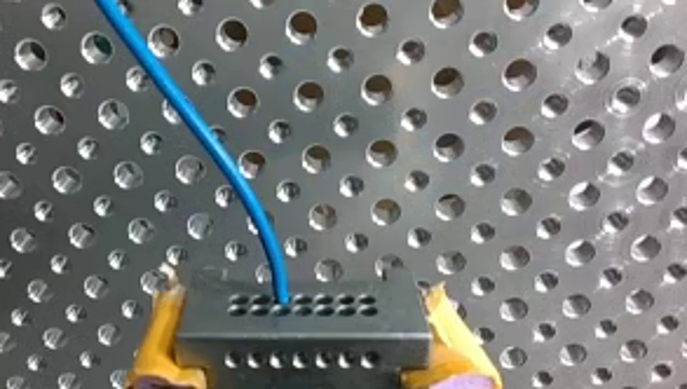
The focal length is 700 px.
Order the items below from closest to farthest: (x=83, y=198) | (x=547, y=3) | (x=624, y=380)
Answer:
(x=547, y=3), (x=83, y=198), (x=624, y=380)

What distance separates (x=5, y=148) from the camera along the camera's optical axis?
21.6cm

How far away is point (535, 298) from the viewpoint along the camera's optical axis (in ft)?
0.789

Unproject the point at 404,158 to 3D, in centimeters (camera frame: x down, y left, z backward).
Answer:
(-1.1, -1.9, -21.9)

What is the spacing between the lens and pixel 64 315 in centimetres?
24.2

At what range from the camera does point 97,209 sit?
22.5 cm

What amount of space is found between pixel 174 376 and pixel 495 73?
132 mm

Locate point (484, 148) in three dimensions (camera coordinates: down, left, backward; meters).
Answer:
(-0.014, -0.042, -0.218)

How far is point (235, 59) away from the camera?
20.5cm

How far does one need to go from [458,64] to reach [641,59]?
0.051 m

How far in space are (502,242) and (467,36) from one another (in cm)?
6.8

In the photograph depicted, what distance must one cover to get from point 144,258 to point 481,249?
112 millimetres

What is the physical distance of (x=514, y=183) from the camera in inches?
8.76

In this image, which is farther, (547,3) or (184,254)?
(184,254)

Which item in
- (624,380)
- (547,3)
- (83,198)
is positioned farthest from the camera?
(624,380)

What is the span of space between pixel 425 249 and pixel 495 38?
2.74 inches

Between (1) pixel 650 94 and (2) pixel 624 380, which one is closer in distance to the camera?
(1) pixel 650 94

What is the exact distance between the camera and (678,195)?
225mm

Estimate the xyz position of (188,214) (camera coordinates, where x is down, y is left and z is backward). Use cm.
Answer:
(0.6, 5.0, -22.6)

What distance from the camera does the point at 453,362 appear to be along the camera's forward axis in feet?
0.401

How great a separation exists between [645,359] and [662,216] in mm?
55

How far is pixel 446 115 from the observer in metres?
0.213
